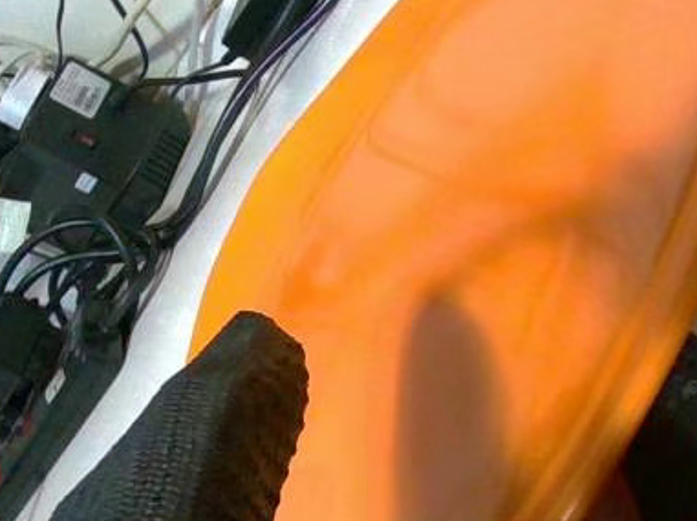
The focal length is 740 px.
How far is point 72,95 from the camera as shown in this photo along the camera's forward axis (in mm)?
556

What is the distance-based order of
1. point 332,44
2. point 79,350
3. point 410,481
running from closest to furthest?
1. point 410,481
2. point 332,44
3. point 79,350

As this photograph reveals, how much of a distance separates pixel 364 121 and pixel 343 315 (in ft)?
0.272

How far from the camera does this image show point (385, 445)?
130 mm

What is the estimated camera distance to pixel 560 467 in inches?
2.74

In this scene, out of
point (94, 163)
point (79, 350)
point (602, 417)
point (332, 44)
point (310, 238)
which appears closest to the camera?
point (602, 417)

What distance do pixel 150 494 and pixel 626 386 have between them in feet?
0.150

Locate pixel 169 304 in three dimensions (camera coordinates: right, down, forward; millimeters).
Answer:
(-99, 25, 411)

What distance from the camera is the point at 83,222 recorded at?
18.66 inches

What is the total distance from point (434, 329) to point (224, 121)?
0.316 meters

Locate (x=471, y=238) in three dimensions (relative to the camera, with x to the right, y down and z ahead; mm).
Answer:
(25, -4, 145)

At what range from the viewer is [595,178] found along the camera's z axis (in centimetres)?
11.4

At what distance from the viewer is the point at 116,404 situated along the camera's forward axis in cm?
41.0

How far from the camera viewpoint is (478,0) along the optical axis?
8.07 inches

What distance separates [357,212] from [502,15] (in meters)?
0.067

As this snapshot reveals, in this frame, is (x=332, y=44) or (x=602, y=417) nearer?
(x=602, y=417)

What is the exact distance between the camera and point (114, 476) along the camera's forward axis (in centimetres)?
6.7

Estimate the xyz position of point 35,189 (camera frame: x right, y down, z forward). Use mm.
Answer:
(-232, -53, 564)

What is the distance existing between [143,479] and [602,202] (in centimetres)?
7.8

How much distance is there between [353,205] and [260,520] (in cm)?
15.2

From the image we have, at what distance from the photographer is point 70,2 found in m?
0.577

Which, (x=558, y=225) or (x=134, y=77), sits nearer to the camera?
(x=558, y=225)

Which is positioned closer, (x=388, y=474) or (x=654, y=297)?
(x=654, y=297)
